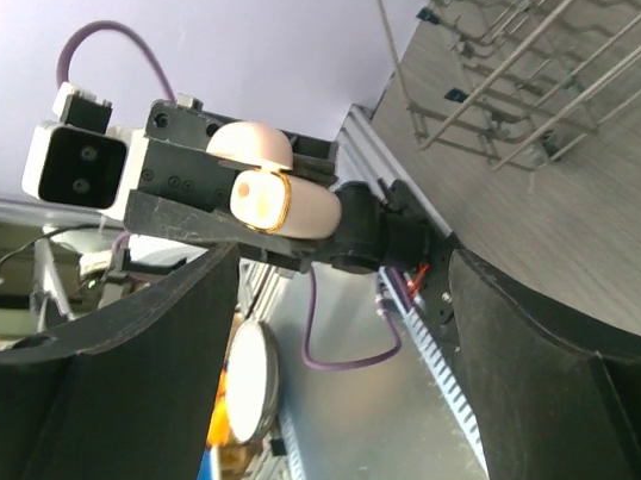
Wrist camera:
1. Does the end effector need a leftward or rightward shift to align with the beige earbud at [281, 204]?
left
2. Forward gap along the tool axis between gripper tips and the beige earbud at [281, 204]?
0.023 m
